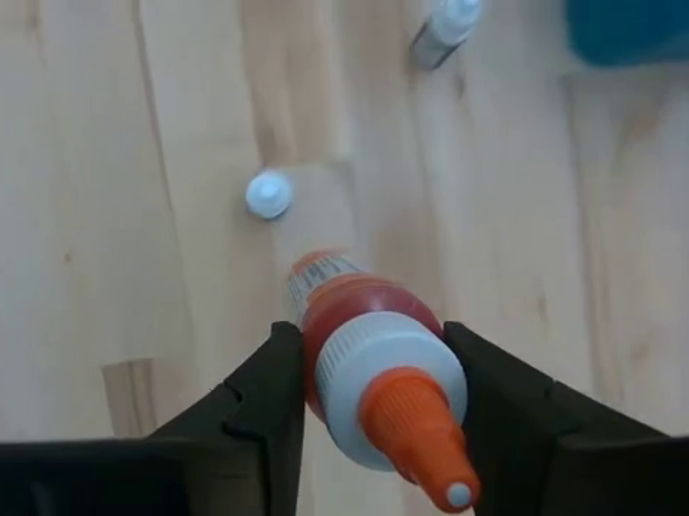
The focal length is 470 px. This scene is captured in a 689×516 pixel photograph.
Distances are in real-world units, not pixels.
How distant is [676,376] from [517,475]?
0.791 ft

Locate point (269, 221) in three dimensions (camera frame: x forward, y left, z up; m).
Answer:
(0.217, 0.036, 0.017)

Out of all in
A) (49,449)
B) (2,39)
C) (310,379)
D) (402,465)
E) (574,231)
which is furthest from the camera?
(574,231)

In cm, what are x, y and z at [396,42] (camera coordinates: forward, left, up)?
(22.4, -2.5, 10.4)

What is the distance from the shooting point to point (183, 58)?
20.9cm

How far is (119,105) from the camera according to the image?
206 mm

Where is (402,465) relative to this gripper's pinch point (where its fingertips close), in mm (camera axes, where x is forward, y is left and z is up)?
(-38, -2, -12)

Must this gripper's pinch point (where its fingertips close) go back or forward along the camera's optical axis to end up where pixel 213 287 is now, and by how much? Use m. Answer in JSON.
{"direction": "forward", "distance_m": 0.105}

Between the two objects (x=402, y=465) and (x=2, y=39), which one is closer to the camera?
(x=402, y=465)

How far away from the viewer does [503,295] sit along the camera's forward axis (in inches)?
9.32

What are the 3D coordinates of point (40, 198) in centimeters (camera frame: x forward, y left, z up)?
(20.2, 13.6, 2.7)

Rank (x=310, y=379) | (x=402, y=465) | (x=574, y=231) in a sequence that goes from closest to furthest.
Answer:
1. (x=402, y=465)
2. (x=310, y=379)
3. (x=574, y=231)

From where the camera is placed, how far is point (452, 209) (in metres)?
0.231

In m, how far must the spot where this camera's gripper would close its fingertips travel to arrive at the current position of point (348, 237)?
0.118

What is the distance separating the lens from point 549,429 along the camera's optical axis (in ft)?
0.201

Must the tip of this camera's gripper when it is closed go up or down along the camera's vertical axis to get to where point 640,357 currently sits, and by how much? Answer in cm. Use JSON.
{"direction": "down", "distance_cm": 3.4}

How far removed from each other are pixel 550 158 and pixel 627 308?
0.090 metres

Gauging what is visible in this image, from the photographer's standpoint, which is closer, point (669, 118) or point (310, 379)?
point (310, 379)

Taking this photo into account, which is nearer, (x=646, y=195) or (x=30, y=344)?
(x=30, y=344)

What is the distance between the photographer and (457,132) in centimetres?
23.0

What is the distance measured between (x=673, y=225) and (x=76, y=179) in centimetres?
29.9

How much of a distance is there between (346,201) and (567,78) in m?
0.130

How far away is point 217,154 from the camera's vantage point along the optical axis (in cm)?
21.3

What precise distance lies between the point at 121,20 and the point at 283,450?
211 millimetres

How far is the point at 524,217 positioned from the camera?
0.237m

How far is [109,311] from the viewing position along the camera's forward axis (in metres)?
0.208

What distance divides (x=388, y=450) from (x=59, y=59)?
0.220 meters
